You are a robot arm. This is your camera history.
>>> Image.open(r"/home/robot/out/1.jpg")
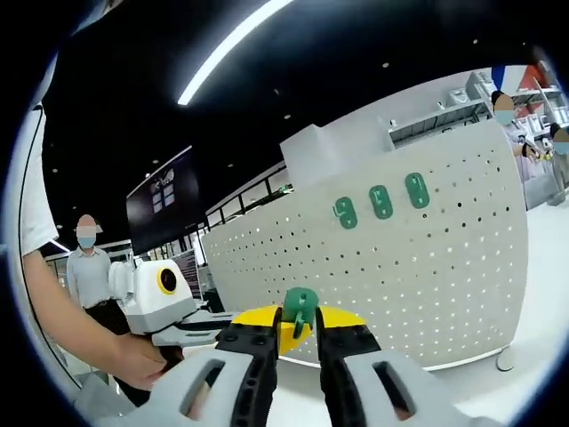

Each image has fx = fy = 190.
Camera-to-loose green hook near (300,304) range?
0.124 metres
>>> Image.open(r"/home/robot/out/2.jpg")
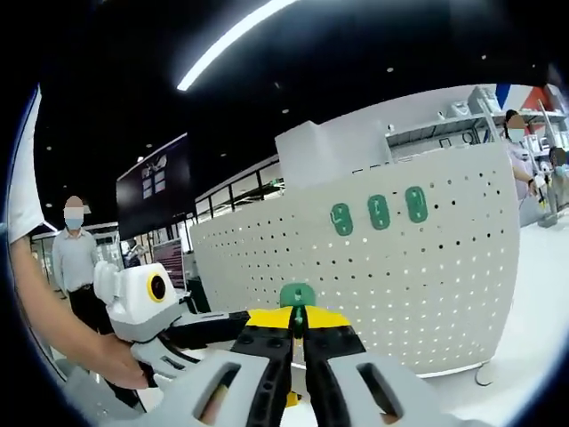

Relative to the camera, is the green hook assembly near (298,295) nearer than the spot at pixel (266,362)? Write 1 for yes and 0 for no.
0
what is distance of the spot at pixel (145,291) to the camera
0.112 metres
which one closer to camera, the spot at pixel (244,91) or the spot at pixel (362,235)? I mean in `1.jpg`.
the spot at pixel (362,235)
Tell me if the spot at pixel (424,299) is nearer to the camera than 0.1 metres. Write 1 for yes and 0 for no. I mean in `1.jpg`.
0
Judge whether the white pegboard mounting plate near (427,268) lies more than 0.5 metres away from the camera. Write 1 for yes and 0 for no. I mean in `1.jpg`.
0
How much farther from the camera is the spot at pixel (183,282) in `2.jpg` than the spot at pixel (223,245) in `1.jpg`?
0.209 metres
